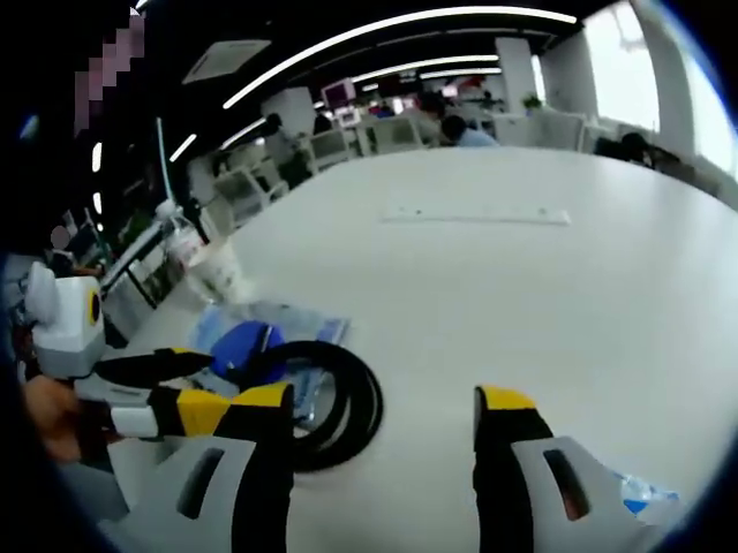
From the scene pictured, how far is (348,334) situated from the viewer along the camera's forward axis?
21.6cm

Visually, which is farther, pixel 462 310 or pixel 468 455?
pixel 462 310

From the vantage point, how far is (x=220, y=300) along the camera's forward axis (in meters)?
0.289

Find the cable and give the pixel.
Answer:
[337,403]

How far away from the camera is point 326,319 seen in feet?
0.711

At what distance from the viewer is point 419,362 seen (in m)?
0.177

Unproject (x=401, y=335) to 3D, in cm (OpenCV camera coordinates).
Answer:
(1.8, 4.6, 20.2)

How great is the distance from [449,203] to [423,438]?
354 millimetres

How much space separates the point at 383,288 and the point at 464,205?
0.215 meters

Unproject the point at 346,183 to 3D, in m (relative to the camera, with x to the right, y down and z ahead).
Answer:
(-0.094, -0.269, 0.639)

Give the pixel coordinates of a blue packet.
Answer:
(640,495)

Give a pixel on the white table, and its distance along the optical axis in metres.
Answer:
(519,300), 0.196 metres

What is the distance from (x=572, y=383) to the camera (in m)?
0.123

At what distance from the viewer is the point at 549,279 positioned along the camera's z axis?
0.203 meters

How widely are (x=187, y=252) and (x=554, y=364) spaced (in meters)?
0.438

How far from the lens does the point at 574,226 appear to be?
0.845 feet

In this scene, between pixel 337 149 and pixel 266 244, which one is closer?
pixel 266 244

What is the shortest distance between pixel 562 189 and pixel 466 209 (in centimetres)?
22.5

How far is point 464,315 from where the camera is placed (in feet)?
0.661

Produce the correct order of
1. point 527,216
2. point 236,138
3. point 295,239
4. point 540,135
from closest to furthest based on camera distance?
point 527,216
point 295,239
point 540,135
point 236,138
